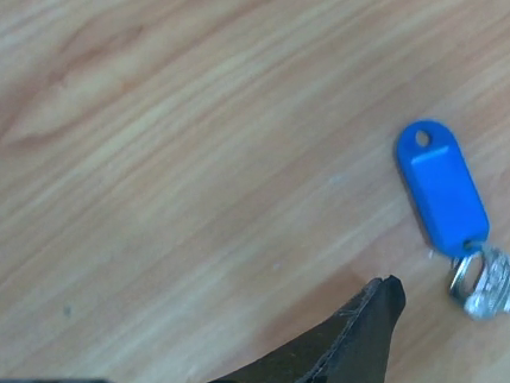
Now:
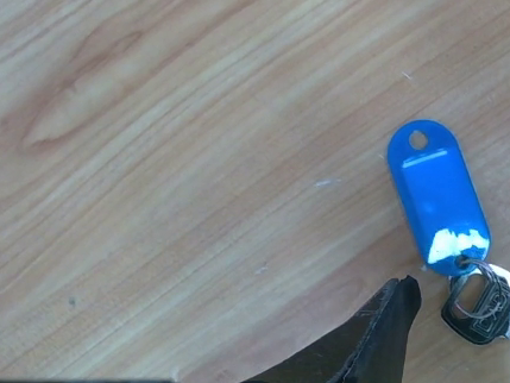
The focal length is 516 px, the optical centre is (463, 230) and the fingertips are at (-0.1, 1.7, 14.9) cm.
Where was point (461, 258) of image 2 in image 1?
[465, 243]
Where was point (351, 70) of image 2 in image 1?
[357, 74]
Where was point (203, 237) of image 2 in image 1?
[216, 234]
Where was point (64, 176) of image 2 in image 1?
[55, 176]
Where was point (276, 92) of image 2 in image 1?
[286, 92]
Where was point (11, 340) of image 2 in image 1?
out of view
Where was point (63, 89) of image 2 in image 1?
[51, 83]
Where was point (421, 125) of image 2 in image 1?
[424, 125]
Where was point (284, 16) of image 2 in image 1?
[292, 20]
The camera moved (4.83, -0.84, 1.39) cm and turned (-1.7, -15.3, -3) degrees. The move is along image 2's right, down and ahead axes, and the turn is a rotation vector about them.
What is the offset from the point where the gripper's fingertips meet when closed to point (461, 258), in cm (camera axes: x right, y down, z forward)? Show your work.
Match in image 1: (465, 243)
Lens distortion: small
With the camera's turn undone = (465, 243) rotated by (1.7, 15.3, 3) degrees = (606, 232)
Parallax in x = 606 − 461 = 145 px
Pixels from centre = 606 − 463 = 143 px
Depth = (focal length × move right − pixels from centre × move ahead) ÷ parallax = (516 × 4.83 − 143 × 1.39) ÷ 145 = (2492.28 − 198.77) ÷ 145 = 2293.51 ÷ 145 = 15.8 cm
Right of the camera = (x − centre x) × depth ÷ focal length = (461 − 463) × 15.8 ÷ 516 = -0.1 cm
Down from the camera = (y − centre y) × depth ÷ focal length = (258 − 230) × 15.8 ÷ 516 = 0.9 cm
Offset = (right, down, depth) − fingertips = (-0.1, 0.9, 15.8) − (-0.1, 1.7, 14.9) = (0.0, -0.8, 0.9) cm
Between the fingers? maybe
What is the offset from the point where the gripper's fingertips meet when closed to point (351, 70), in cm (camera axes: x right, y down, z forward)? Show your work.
Match in image 1: (357, 74)
Lens distortion: small
With the camera's turn undone = (357, 74) rotated by (1.7, 15.3, 3) degrees = (505, 58)
Parallax in x = 505 − 351 = 154 px
Pixels from centre = 505 − 463 = 42 px
Depth = (focal length × move right − pixels from centre × move ahead) ÷ parallax = (516 × 4.83 − 42 × 1.39) ÷ 154 = (2492.28 − 58.38) ÷ 154 = 2433.9 ÷ 154 = 15.8 cm
Right of the camera = (x − centre x) × depth ÷ focal length = (351 − 463) × 15.8 ÷ 516 = -3.4 cm
Down from the camera = (y − centre y) × depth ÷ focal length = (70 − 230) × 15.8 ÷ 516 = -4.9 cm
Offset = (right, down, depth) − fingertips = (-3.4, -4.9, 15.8) − (-0.1, 1.7, 14.9) = (-3.3, -6.6, 0.9) cm
Between the fingers? no
